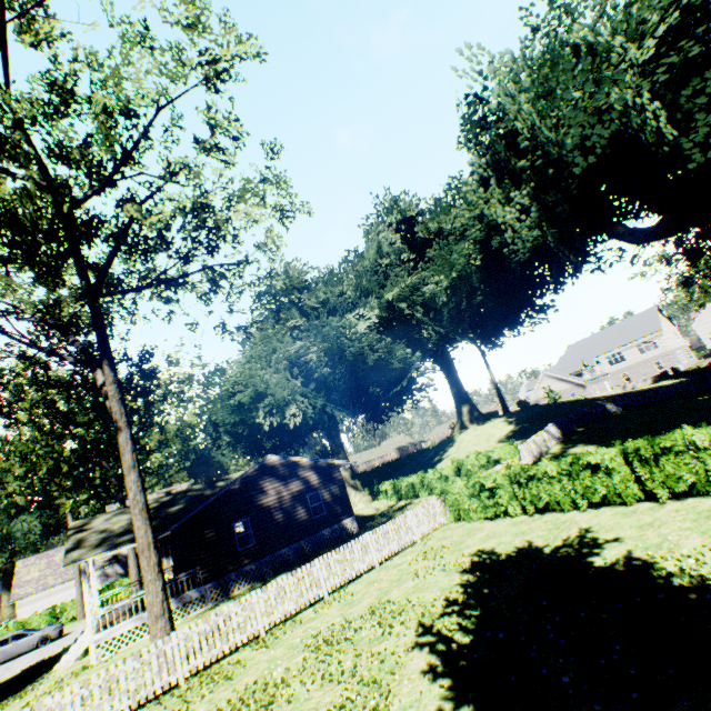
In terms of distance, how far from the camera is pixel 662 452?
11.1m

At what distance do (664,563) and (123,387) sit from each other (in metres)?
19.0

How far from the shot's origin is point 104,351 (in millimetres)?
13203

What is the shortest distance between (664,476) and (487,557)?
6.30 metres

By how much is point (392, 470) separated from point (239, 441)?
29.8 meters

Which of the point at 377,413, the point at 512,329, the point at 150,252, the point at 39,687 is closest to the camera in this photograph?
the point at 150,252

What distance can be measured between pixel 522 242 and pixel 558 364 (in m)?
60.5

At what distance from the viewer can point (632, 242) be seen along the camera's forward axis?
72.2ft

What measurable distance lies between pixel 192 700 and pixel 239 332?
3455 cm

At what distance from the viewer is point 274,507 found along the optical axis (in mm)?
22734

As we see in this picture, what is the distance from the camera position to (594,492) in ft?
39.8

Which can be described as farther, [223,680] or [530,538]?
[530,538]

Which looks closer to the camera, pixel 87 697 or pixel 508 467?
pixel 87 697

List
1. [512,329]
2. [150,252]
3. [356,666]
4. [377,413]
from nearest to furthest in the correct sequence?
[356,666]
[150,252]
[377,413]
[512,329]

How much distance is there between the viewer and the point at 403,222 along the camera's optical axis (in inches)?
1593

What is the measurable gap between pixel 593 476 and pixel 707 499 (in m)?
3.29

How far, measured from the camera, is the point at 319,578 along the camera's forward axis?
13539mm

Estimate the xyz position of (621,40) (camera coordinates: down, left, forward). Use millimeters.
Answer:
(-10673, -9016, 12047)

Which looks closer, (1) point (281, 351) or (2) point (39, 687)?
(2) point (39, 687)

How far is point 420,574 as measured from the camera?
40.0ft

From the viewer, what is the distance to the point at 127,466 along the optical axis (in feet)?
42.5

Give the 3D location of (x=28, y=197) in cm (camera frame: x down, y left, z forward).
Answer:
(-453, 936, 1017)

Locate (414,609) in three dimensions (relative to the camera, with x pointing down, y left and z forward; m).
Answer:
(6.96, -1.63, 9.75)
